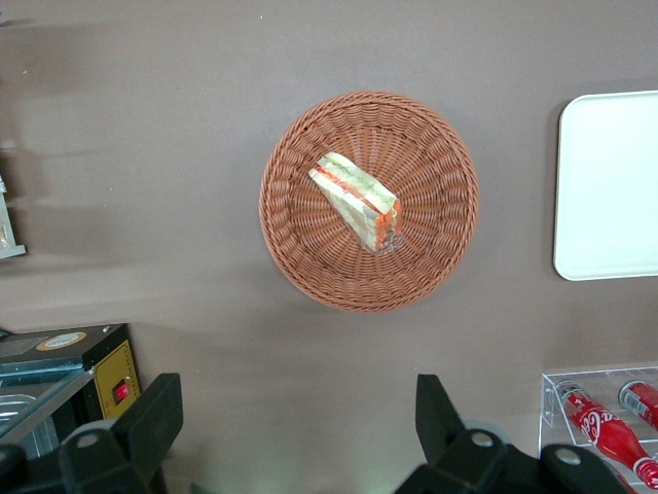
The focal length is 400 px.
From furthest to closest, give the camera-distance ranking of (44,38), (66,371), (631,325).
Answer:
(631,325) > (44,38) > (66,371)

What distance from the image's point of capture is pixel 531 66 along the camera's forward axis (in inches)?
21.55

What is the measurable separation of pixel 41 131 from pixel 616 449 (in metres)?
0.889

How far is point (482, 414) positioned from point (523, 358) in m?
0.114

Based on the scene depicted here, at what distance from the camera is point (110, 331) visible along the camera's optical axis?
0.578m

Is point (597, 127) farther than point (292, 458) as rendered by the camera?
No

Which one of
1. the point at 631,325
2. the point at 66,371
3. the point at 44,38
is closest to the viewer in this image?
the point at 66,371

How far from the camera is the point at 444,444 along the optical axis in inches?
4.43

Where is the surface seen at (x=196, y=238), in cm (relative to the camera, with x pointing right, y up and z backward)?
(-20.2, 2.1, -59.5)

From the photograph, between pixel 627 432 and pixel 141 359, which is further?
pixel 141 359

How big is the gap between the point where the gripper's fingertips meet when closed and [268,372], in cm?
50.2

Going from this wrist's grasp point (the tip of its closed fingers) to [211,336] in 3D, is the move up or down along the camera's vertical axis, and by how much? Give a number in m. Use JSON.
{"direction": "down", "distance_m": 0.079}

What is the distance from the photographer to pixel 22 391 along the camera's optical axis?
48.6 centimetres

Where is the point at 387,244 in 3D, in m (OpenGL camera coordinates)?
(0.080, 0.012, -0.578)

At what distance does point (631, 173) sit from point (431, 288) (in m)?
0.340

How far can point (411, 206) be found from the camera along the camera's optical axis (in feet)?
1.879

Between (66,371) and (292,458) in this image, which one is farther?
(292,458)

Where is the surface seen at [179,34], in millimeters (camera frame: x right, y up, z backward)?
(-208, 297, -540)

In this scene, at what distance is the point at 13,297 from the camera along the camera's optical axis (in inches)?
24.15

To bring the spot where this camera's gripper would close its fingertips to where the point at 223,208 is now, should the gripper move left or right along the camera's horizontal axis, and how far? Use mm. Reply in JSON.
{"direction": "left", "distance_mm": 147}

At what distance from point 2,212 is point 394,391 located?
0.640m

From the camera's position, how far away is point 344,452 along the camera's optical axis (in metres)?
0.666

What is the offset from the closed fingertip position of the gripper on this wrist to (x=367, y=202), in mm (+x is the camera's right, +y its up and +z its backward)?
(54, 111, -306)

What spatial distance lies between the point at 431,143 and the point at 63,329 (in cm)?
61.9

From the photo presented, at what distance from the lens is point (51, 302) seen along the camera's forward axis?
61.4 cm

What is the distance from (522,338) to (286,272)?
1.271ft

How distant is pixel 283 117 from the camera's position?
1.842ft
